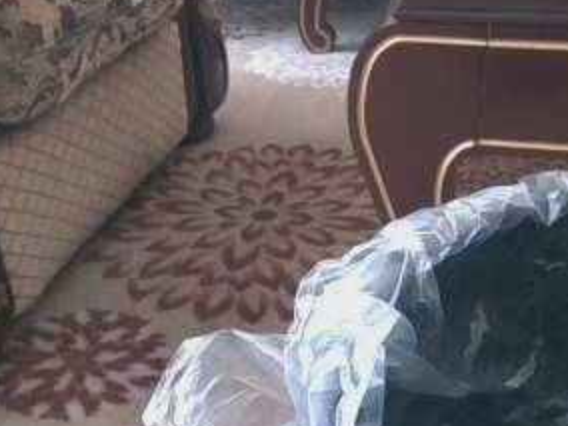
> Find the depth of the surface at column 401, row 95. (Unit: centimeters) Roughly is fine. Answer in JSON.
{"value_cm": 70}
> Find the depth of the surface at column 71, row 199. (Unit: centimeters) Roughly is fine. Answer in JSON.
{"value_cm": 102}
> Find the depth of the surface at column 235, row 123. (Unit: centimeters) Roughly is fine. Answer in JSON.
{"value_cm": 157}
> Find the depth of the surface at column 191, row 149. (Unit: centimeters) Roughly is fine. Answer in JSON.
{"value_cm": 146}
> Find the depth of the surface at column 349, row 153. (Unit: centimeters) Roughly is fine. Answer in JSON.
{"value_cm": 143}
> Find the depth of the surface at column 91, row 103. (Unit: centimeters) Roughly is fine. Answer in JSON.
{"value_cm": 104}
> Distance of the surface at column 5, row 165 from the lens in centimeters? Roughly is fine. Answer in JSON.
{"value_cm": 87}
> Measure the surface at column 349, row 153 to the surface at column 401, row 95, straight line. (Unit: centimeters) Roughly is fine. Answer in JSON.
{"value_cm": 73}
